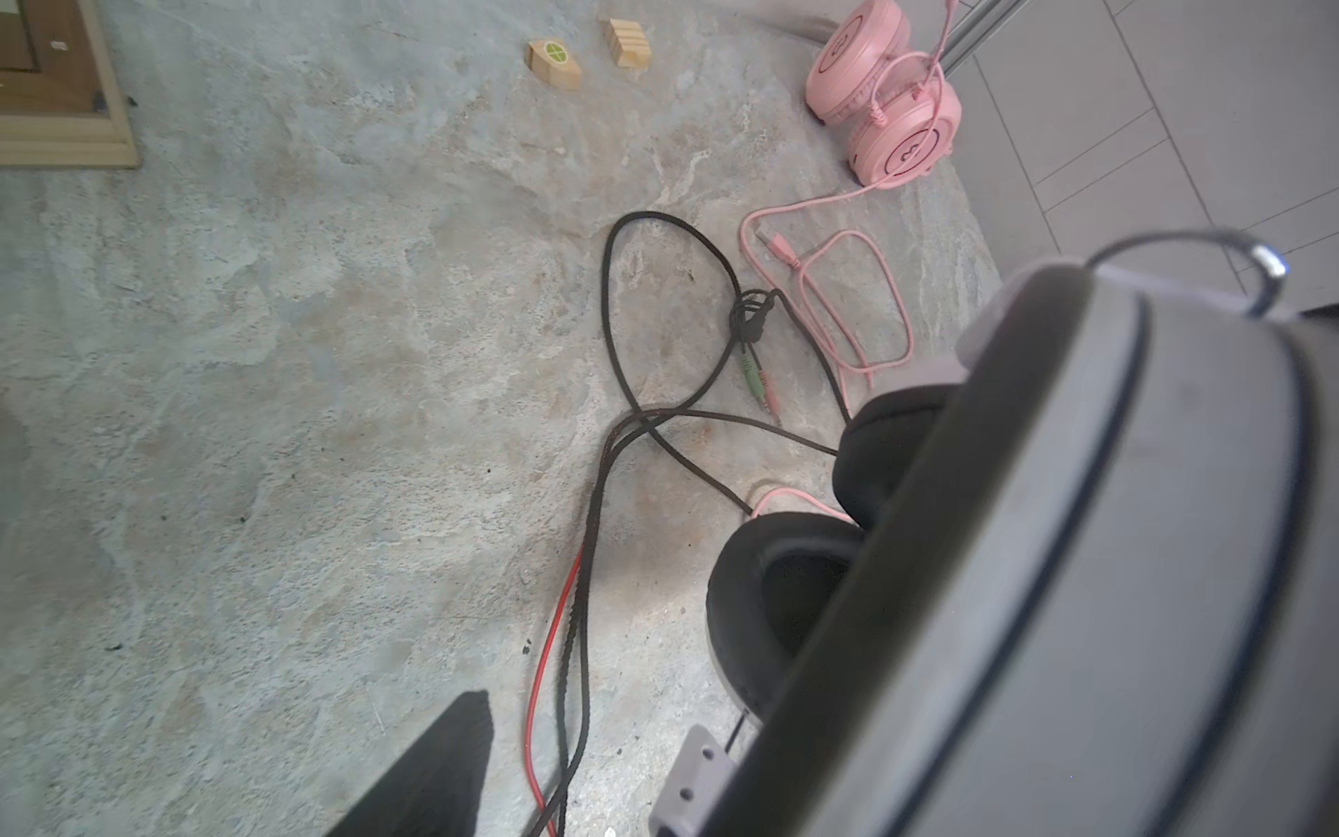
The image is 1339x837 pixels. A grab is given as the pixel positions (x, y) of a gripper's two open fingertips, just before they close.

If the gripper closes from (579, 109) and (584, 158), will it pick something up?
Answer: No

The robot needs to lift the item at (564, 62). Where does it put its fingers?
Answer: [[494, 43], [605, 95]]

